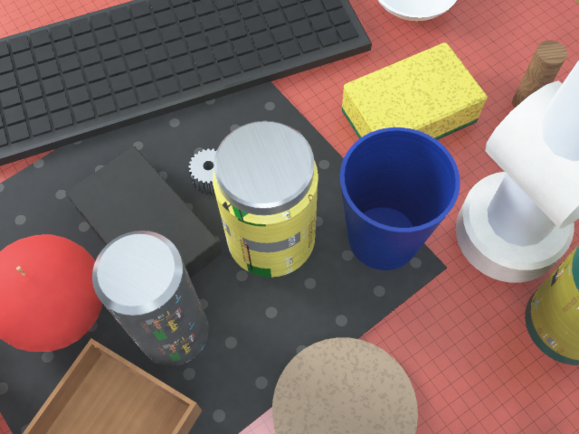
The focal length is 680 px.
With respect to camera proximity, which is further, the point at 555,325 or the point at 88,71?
the point at 88,71

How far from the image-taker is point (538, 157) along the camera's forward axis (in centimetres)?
41.3

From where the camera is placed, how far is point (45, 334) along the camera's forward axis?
1.504 feet

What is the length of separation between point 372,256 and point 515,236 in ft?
0.34

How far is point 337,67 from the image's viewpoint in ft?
2.05

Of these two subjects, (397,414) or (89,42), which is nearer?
(397,414)

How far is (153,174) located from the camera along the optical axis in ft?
1.79

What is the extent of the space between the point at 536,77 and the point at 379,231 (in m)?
0.22

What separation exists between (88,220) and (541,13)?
1.511 ft

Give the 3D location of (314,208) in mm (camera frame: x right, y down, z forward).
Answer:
(17, -6, 470)

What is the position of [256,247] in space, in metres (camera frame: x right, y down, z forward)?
(-0.023, 0.021, 0.476)

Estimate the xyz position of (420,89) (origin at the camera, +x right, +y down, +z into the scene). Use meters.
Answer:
(0.109, -0.106, 0.566)

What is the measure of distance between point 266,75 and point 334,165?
10.5 centimetres

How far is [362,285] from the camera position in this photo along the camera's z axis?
0.53 m

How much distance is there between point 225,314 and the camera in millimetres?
521

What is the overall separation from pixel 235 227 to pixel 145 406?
0.489 ft

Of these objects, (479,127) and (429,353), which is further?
(479,127)

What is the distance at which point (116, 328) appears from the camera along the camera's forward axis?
20.38 inches

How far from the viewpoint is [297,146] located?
44.1cm

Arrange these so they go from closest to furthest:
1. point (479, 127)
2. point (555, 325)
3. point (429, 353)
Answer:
point (555, 325) → point (429, 353) → point (479, 127)

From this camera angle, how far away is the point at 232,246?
50.4 cm

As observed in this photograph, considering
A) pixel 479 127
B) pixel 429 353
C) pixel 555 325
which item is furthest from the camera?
pixel 479 127

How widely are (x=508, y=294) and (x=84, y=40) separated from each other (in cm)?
43.2
